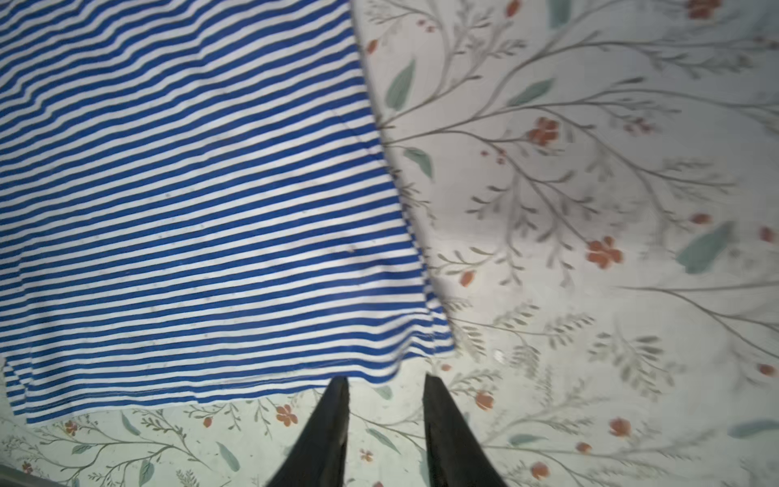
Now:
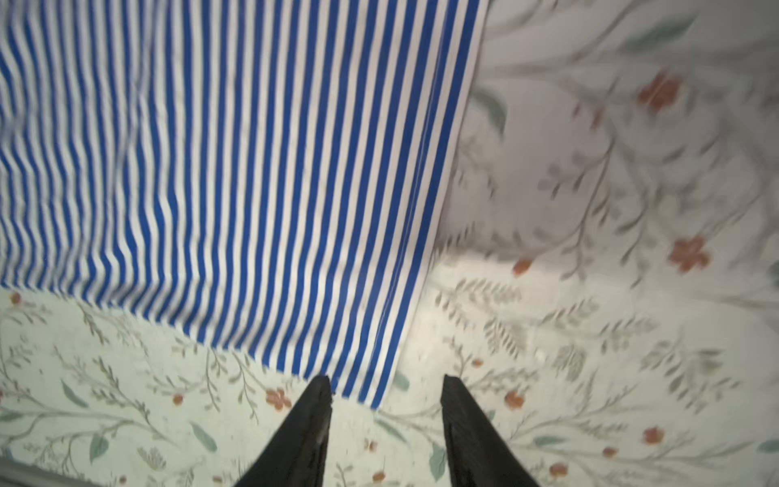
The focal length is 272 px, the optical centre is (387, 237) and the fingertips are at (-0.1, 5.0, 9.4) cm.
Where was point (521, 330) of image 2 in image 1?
[477, 334]
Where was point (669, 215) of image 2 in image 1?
[578, 223]
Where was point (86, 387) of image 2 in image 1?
[139, 416]
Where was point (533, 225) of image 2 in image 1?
[469, 244]
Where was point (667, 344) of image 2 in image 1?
[607, 335]
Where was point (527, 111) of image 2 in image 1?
[447, 159]
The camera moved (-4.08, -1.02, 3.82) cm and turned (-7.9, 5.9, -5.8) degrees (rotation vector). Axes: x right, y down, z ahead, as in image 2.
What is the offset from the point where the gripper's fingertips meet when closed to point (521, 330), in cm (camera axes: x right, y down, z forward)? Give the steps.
Same point in image 1: (477, 334)
Lens distortion: small
Corrected for the turn = (477, 334) rotated by (7.9, -5.9, 5.8) degrees = (436, 298)
Disparity in x = 436 - 521 = -85 px
Pixels from centre = 436 - 387 = 49 px
Depth = (focal length · move right - pixels from centre · move ahead) / disparity = (272 · (-4.08) - 49 · 3.82) / (-85) = (-1109.76 - 187.18) / (-85) = -1296.94 / (-85) = 15.3 cm
Right of the camera ≈ 7.6 cm
Down from the camera ≈ 4.9 cm
Offset = (right, down, depth) - fingertips = (7.6, 4.9, 15.3) - (-0.1, 5.0, 9.4) = (7.7, -0.1, 5.9) cm
Between the fingers? no
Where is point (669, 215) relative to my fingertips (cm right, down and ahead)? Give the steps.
Same point in image 1: (578, 223)
Lens distortion: small
Corrected for the turn = (578, 223) rotated by (7.9, -5.9, 5.8) degrees = (543, 204)
Disparity in x = 543 - 669 = -126 px
Pixels from centre = 543 - 387 = 156 px
Depth = (focal length · move right - pixels from centre · move ahead) / disparity = (272 · (-4.08) - 156 · 3.82) / (-126) = (-1109.76 - 595.92) / (-126) = -1705.68 / (-126) = 13.5 cm
Right of the camera = (x - centre x) · depth / focal length = (669 - 387) · 13.5 / 272 = 14.0 cm
Down from the camera = (y - centre y) · depth / focal length = (215 - 237) · 13.5 / 272 = -1.1 cm
Offset = (right, down, depth) - fingertips = (14.0, -1.1, 13.5) - (-0.1, 5.0, 9.4) = (14.1, -6.1, 4.1) cm
Between the fingers? no
